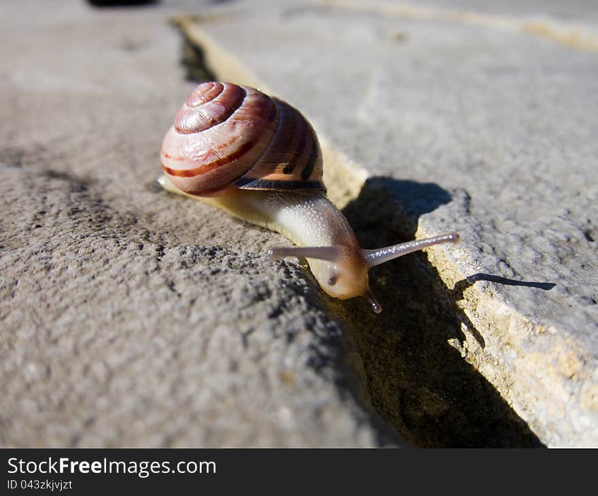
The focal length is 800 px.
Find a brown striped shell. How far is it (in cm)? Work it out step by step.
Pixel: (240, 143)
Endpoints: (165, 136), (320, 151)
Size in pixels = sqrt((320 - 165)^2 + (151 - 136)^2) = 156 px
Physical size ≈ 2.0 cm
Distance from the camera = focal length * physical size / size in pixels = 800 * 2.0 / 156 = 10.3 cm
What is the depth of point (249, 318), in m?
0.078
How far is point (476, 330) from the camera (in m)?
0.087
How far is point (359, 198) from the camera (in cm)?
10.9
